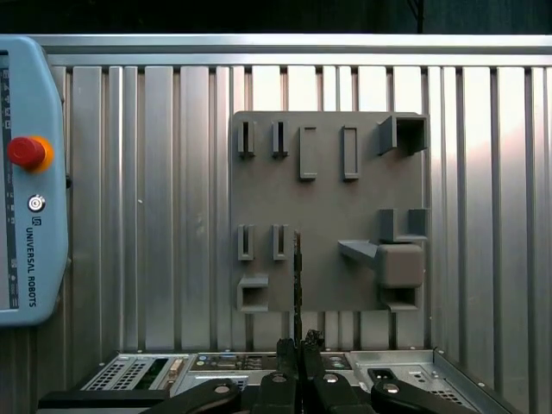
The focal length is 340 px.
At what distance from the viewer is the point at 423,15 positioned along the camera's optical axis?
1.119 metres

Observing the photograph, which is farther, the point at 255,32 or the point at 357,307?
the point at 255,32

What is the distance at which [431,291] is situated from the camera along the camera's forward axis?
0.376m

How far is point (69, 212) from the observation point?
373mm

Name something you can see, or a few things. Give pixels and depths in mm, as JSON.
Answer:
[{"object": "fixture plate", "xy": [327, 224], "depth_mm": 369}]

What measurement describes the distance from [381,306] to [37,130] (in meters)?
0.398

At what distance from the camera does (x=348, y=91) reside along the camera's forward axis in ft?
1.238

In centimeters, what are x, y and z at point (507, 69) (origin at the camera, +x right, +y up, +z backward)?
(26.3, 16.1, -38.2)

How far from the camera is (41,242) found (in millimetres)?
336

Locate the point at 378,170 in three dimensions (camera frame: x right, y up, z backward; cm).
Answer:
(11.2, 4.5, -37.0)

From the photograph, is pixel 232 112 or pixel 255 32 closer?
pixel 232 112

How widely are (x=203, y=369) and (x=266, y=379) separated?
0.241 m

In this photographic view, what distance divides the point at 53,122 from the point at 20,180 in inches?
2.60

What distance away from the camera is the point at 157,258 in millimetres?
371

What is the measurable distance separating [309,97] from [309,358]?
306mm

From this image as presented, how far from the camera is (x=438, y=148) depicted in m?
0.378

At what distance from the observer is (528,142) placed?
0.381 meters
